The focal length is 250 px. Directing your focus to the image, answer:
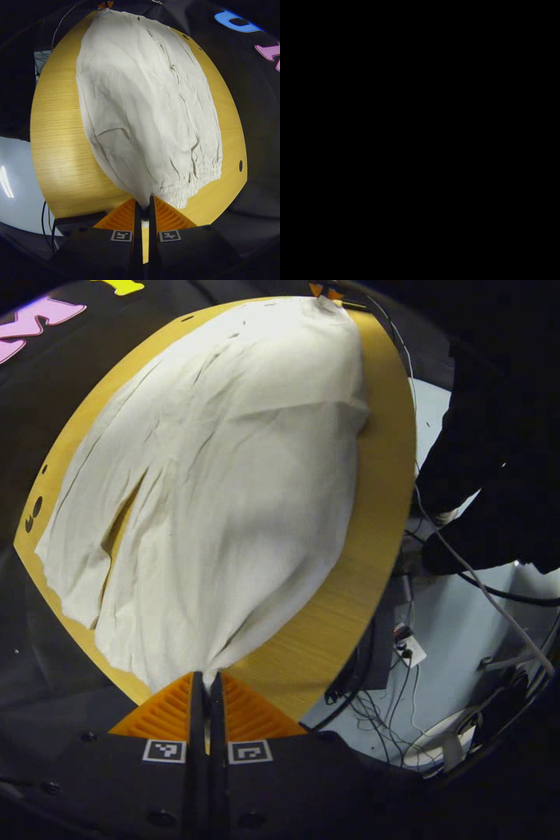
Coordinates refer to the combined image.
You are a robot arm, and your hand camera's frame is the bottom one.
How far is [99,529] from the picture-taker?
0.740 feet

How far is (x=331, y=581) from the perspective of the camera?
0.15 meters

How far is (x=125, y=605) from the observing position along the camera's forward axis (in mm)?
204

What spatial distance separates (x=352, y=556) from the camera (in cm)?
15.2

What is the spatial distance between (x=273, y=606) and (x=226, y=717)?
0.07m

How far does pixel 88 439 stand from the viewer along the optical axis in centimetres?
28.1

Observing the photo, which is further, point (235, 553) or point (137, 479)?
point (137, 479)

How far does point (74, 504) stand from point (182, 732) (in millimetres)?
361

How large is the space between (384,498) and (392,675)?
721mm

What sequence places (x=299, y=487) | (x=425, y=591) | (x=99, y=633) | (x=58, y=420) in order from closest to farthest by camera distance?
(x=299, y=487), (x=99, y=633), (x=58, y=420), (x=425, y=591)

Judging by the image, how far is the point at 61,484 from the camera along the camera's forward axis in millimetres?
315

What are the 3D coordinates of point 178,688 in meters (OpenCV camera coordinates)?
(-0.047, 0.075, 0.102)

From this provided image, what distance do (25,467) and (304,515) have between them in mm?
707

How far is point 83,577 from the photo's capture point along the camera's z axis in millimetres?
229

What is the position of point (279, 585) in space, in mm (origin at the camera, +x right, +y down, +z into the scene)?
(0, 16, 137)

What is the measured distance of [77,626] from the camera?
22.7 cm

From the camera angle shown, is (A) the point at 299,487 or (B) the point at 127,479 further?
(B) the point at 127,479
